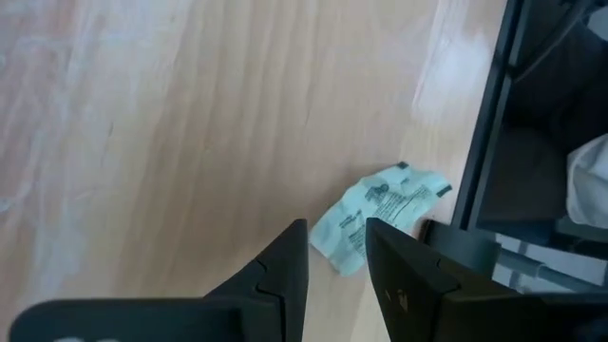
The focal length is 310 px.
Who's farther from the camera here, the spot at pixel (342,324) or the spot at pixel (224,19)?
Between the spot at pixel (342,324) and the spot at pixel (224,19), the one lying at greater depth is the spot at pixel (342,324).
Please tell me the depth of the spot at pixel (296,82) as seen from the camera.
Relative to the camera, the spot at pixel (296,82) sits at a depth of 115 mm.
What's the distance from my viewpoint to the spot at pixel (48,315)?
From where the picture was taken, the spot at pixel (48,315) is about 35 mm away.
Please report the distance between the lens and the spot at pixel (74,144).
In this image, the depth of the spot at pixel (74,144) is roughly 86 mm.
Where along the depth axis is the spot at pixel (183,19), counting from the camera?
From where the picture was taken, the spot at pixel (183,19) is about 96 mm away.
